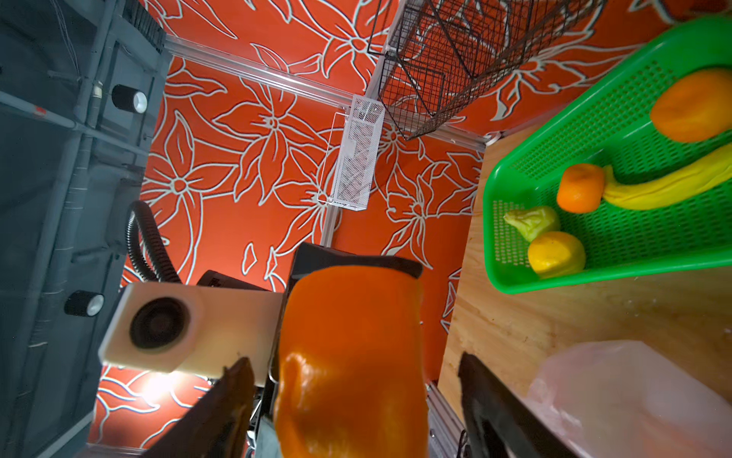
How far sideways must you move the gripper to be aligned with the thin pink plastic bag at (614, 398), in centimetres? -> Right by 23.2cm.
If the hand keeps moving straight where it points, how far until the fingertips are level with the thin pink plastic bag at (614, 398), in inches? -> About 2.9in.
